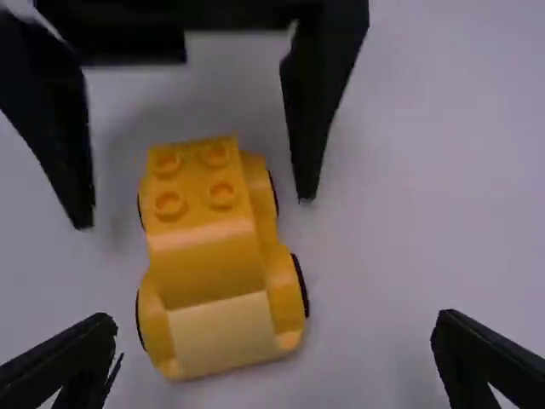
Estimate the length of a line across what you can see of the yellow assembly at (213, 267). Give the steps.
Physical span ~ 8.3 cm
Edges: (188, 142), (233, 367)
Span in pixels = sqrt((233 - 188)**2 + (367 - 142)**2) = 229 px
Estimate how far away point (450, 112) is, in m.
0.212
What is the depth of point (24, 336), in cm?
14.3
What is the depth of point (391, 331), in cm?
13.9
